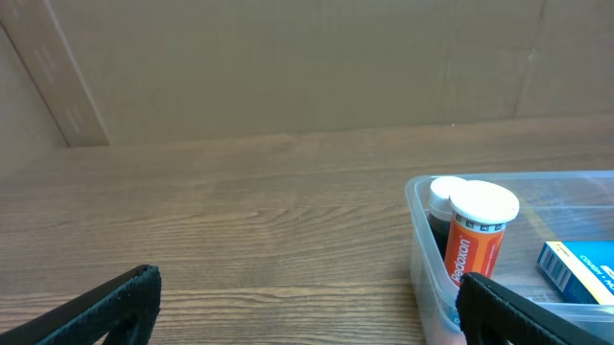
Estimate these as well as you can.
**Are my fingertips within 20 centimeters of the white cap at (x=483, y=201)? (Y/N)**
Y

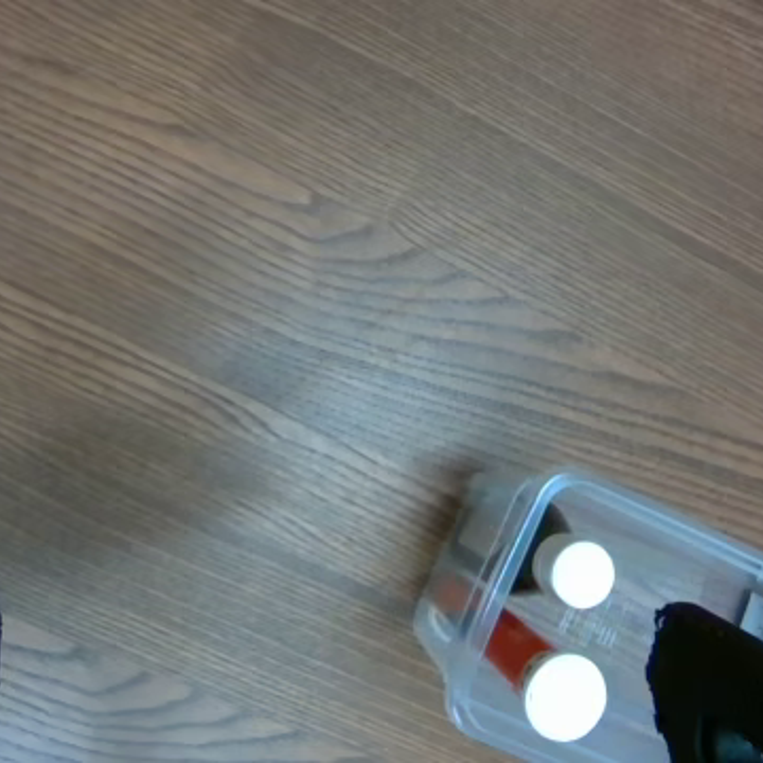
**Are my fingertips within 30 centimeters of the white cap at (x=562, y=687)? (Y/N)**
Y

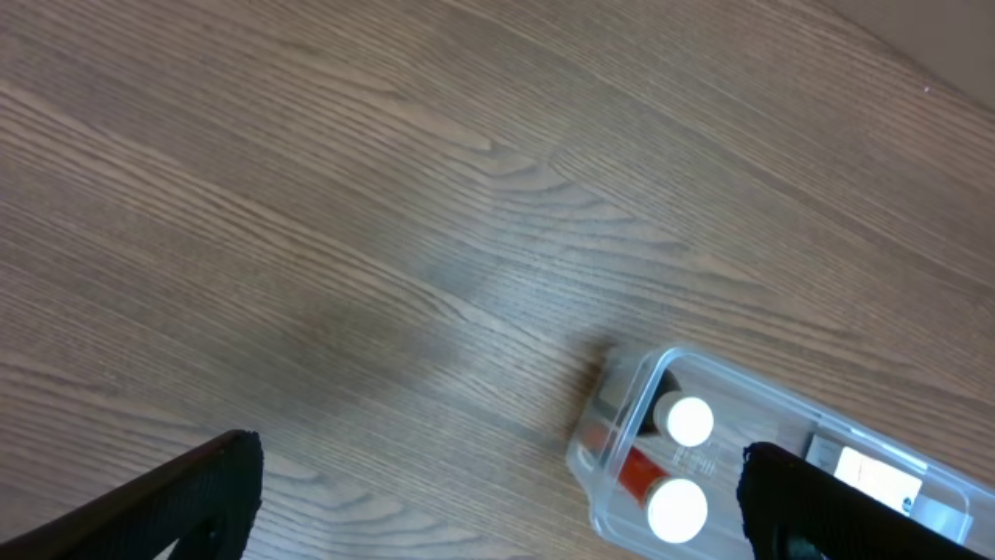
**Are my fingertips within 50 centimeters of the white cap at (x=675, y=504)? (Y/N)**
Y

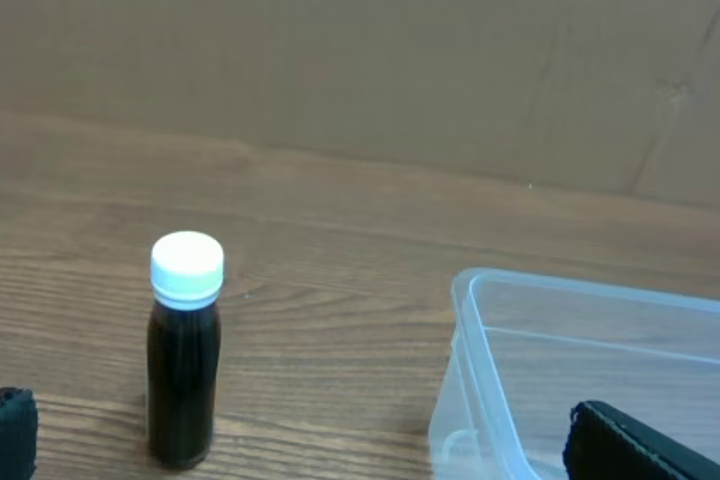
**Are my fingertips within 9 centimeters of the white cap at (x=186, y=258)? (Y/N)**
N

